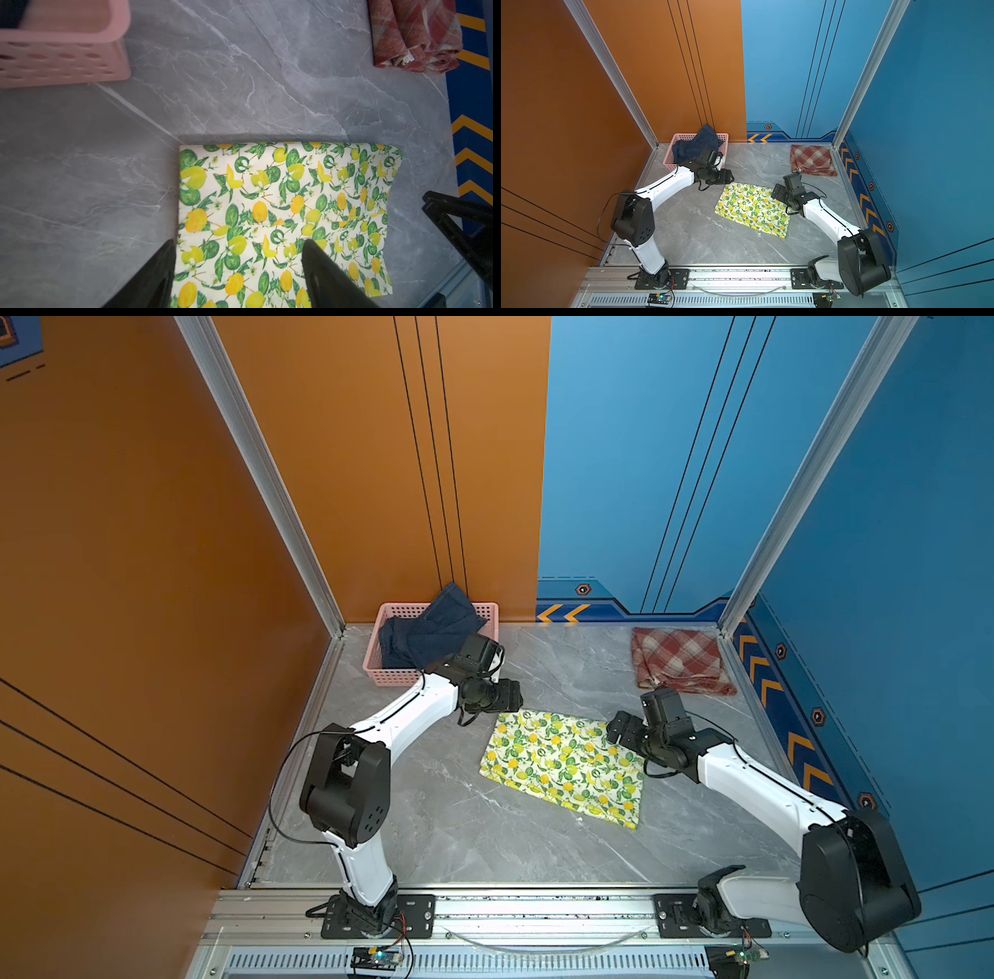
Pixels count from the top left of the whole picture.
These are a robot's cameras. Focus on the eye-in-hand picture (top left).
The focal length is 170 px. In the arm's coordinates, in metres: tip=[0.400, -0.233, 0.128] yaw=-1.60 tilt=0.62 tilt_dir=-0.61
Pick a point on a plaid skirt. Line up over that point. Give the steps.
Plaid skirt: pixel (416, 34)
Where the gripper would land: (206, 206)
Gap right in the picture ~ 0.331 m
Gap up in the picture ~ 0.233 m
Picture right, in the arm's axes = (cos(yaw), sin(yaw)) = (cos(-1.60), sin(-1.60)) = (-0.029, -1.000)
Picture up, in the arm's axes = (-sin(yaw), cos(yaw)) = (1.000, -0.029)
Move = gap right * picture right + gap up * picture up = 0.331 * (-0.029, -1.000) + 0.233 * (1.000, -0.029) = (0.223, -0.338) m
Goal = tip + move = (0.400, -0.233) + (0.223, -0.338) = (0.623, -0.571) m
Distance to move = sqrt(0.223**2 + (-0.338)**2) = 0.405 m
Already lined up (within 0.02 m)? 0.405 >= 0.02, so no
